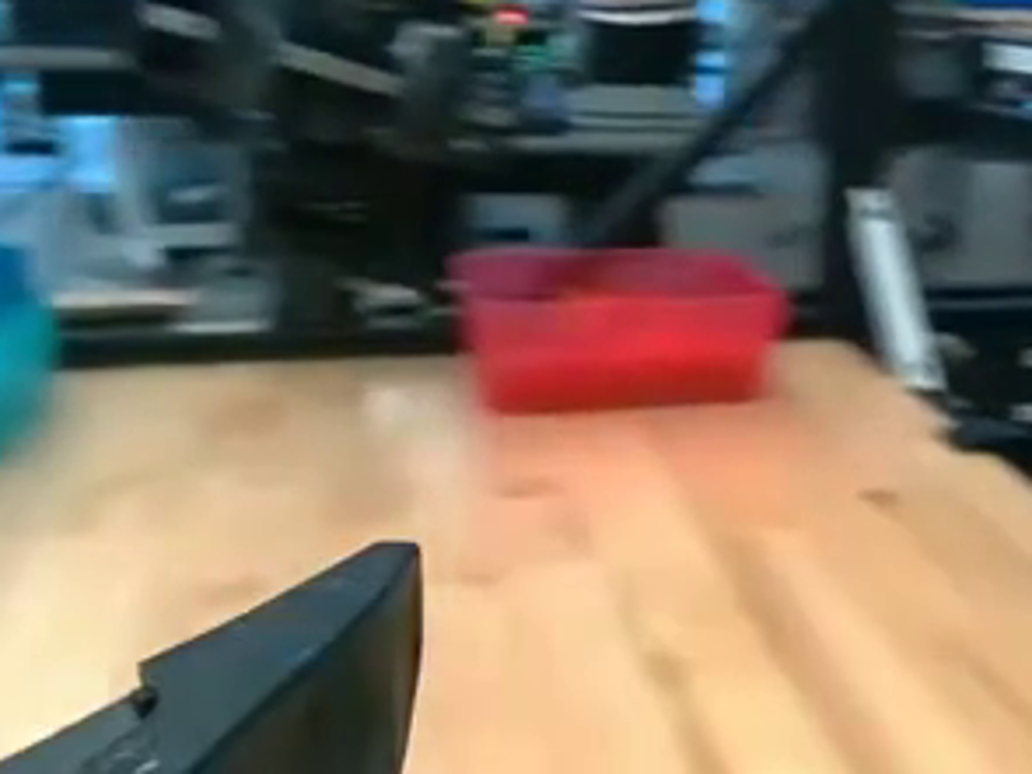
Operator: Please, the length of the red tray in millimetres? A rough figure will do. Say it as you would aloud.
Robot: one hundred eighty-eight millimetres
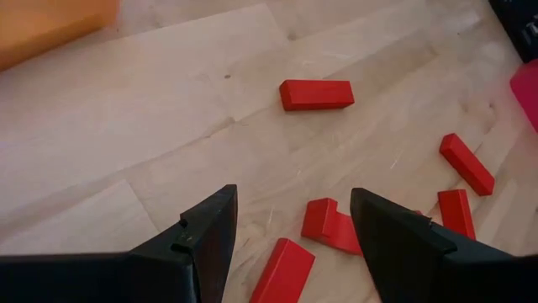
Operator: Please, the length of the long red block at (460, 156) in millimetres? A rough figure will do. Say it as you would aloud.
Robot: ninety-five millimetres
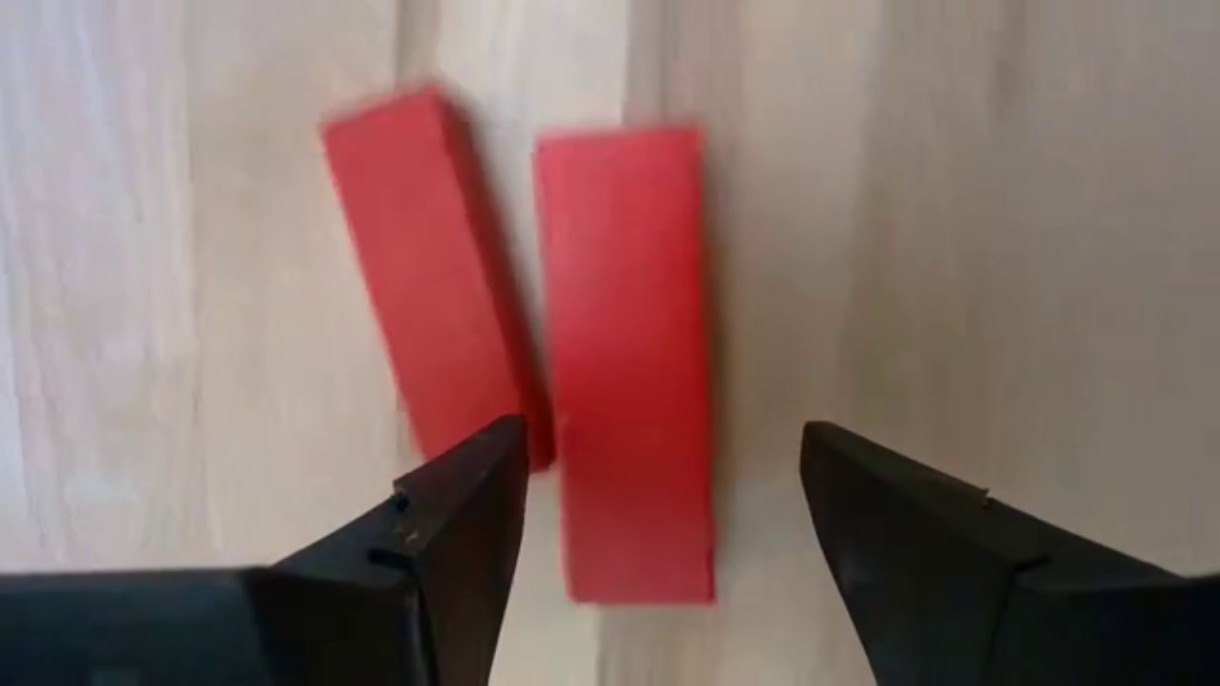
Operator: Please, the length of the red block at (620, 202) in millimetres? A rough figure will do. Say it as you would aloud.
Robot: ninety-three millimetres
